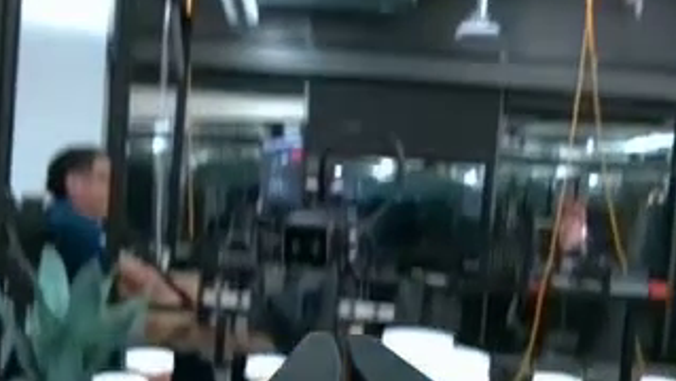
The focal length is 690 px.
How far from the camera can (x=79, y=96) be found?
3600 mm

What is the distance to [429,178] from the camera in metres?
4.14

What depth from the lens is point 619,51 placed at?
14.869ft

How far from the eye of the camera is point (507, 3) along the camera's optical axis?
4.50m

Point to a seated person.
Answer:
(73, 195)

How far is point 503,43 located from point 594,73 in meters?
0.60

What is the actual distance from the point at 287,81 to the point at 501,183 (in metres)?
1.41

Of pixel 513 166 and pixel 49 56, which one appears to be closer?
pixel 49 56

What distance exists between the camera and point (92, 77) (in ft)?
11.93

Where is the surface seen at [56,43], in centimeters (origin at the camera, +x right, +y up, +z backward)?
(-150.0, 77.9, -362.4)

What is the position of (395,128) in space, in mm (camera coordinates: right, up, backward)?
(327, 362, -4183)

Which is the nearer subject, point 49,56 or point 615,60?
point 49,56

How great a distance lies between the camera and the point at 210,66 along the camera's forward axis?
4.09 m

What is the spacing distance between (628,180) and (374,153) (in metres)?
1.60

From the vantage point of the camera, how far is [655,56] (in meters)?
4.56

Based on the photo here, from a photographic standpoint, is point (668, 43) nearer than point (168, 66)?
No

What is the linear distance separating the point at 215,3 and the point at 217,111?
689 millimetres

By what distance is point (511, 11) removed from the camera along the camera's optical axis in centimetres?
449.2
